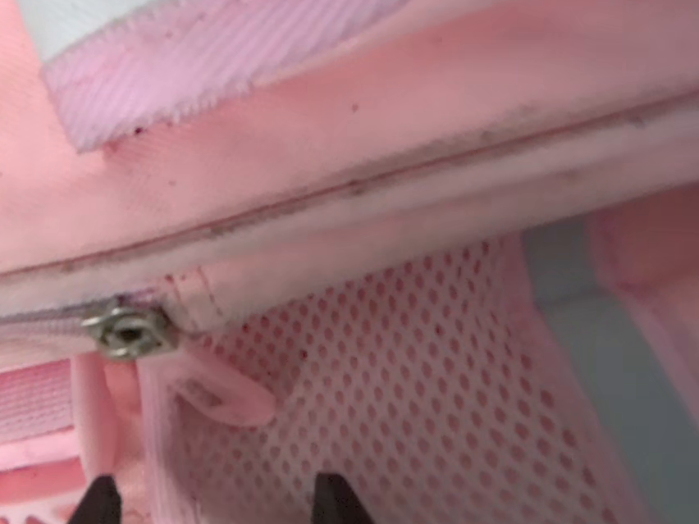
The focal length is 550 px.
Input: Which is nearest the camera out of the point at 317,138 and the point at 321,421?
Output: That would be the point at 317,138.
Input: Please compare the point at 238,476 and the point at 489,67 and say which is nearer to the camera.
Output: The point at 489,67 is nearer the lens.
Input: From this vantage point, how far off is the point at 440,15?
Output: Around 6.2 cm.
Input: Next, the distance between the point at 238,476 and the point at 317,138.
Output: approx 5.8 cm
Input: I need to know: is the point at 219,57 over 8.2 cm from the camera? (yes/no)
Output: No.
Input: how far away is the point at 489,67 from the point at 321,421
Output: approx 5.8 cm
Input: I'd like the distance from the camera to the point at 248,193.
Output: It's 7.4 cm away.
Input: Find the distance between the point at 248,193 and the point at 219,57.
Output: approx 2.1 cm
